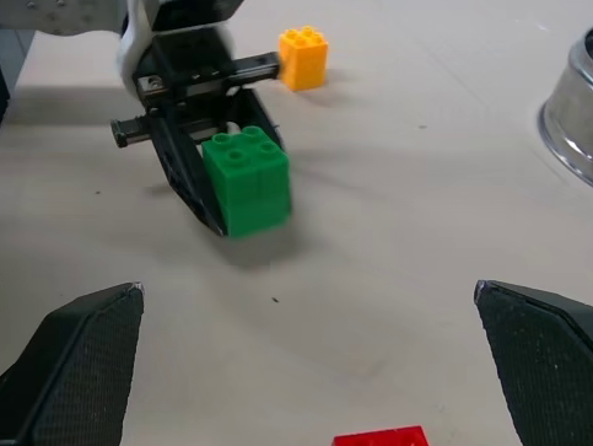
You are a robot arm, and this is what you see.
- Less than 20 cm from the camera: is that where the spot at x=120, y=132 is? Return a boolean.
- False
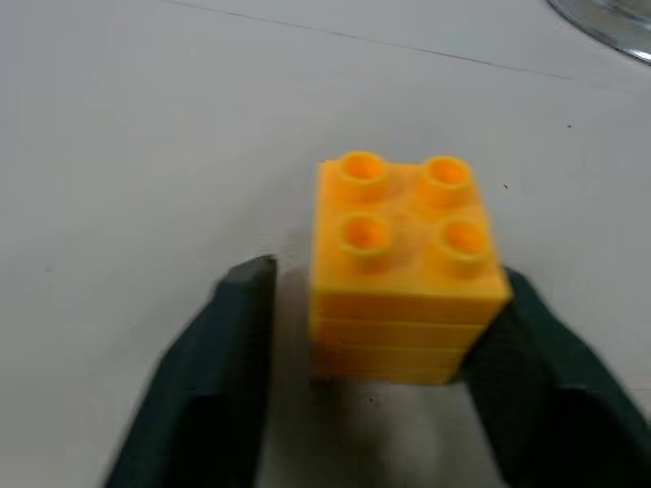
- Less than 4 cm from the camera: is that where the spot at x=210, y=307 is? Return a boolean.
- False
